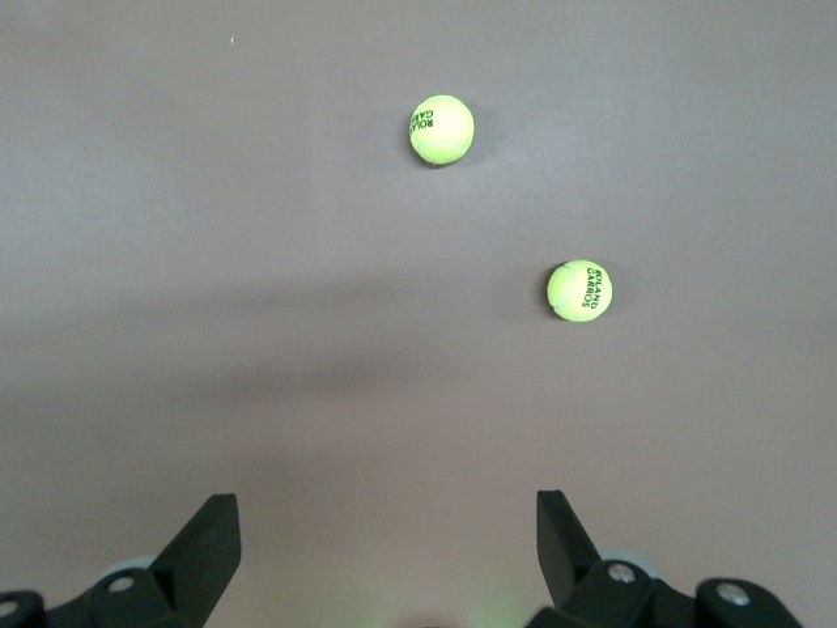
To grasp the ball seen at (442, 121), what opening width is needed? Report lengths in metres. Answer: 0.066 m
